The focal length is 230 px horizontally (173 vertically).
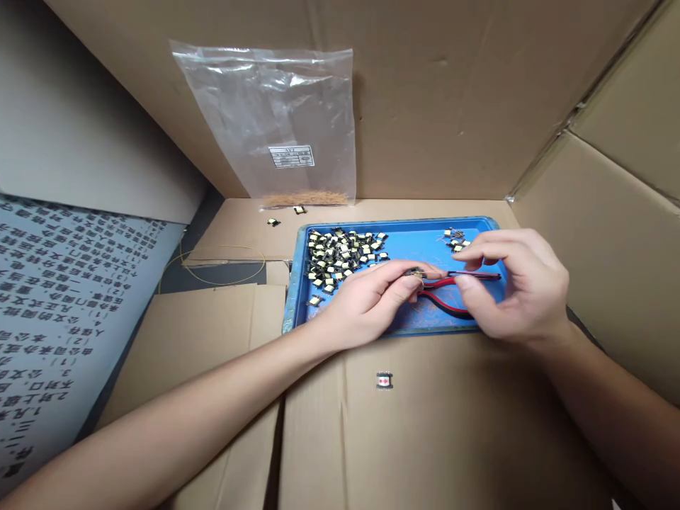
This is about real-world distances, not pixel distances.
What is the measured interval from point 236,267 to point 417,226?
30.6cm

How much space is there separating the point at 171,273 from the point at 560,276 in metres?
0.489

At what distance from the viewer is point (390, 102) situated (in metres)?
0.285

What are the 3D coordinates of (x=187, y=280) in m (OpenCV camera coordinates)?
(-0.226, 0.051, 0.381)

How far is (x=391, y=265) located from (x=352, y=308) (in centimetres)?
6.4

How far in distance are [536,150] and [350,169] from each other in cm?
29.2

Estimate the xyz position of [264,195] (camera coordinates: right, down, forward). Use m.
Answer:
(-0.136, -0.147, 0.446)

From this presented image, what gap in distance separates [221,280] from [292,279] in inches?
4.84

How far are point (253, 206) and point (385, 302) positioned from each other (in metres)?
0.379

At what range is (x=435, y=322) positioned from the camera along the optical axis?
0.282 m

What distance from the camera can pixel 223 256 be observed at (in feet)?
1.335

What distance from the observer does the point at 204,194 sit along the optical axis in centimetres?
51.8

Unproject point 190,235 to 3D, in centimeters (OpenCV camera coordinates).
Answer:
(-26.2, -4.6, 45.0)

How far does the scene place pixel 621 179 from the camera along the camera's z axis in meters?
0.203

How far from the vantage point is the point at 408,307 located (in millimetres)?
298

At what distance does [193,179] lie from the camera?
1.594 ft

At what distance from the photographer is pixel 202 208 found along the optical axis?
494mm

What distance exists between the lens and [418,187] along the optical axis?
403 mm
